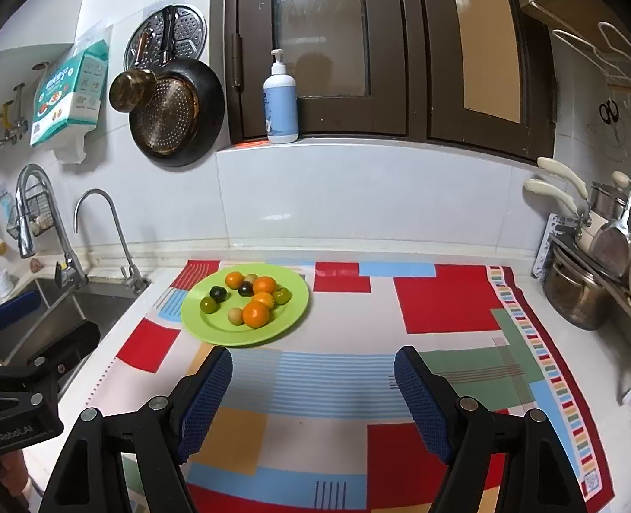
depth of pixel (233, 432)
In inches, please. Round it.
9in
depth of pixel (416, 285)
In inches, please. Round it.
18in
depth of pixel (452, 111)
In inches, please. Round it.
17in
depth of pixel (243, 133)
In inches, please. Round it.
20in
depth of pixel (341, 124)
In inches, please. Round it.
19in
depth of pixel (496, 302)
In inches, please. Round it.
16in
